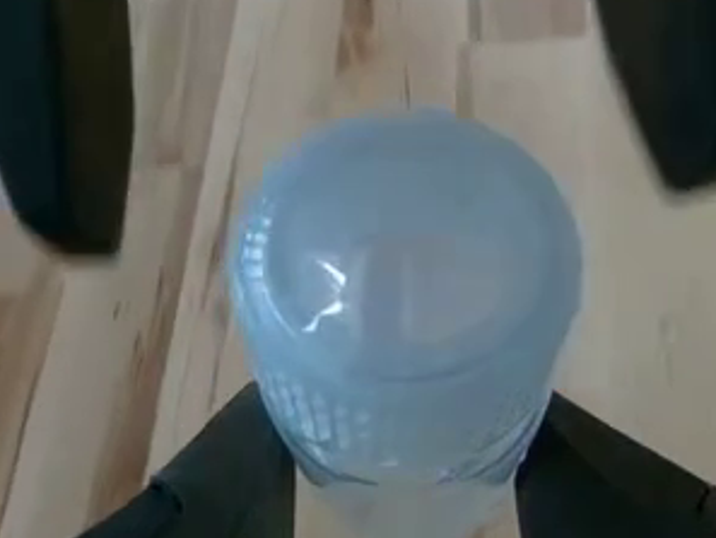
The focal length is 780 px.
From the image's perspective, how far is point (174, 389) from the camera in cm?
23.5

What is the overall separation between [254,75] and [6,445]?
0.154 m

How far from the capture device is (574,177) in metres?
0.240

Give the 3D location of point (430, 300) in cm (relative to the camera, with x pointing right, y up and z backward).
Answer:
(0.7, -0.3, -7.5)

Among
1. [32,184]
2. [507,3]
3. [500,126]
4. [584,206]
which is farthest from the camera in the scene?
[507,3]

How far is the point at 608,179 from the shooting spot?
9.34 inches

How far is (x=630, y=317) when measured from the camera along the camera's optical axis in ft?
0.704

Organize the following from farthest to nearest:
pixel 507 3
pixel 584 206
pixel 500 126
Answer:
pixel 507 3, pixel 500 126, pixel 584 206

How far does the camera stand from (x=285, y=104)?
11.06 inches

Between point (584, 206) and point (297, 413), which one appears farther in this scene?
point (584, 206)

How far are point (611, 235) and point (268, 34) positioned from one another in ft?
0.498

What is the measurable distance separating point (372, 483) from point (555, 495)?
0.021 m

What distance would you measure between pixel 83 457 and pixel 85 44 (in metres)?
0.189

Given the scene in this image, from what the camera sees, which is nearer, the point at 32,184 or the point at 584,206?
the point at 32,184

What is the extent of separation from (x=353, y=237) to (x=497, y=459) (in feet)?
0.098

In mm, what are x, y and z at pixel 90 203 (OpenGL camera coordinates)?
(-24, 6, -69)

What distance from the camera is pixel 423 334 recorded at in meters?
0.074

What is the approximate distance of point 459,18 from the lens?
0.926ft

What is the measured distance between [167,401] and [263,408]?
14.9cm

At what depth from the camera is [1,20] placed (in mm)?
61

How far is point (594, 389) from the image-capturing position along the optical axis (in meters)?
0.207

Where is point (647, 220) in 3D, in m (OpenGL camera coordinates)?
(0.084, 0.014, -0.228)

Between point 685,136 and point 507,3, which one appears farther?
point 507,3
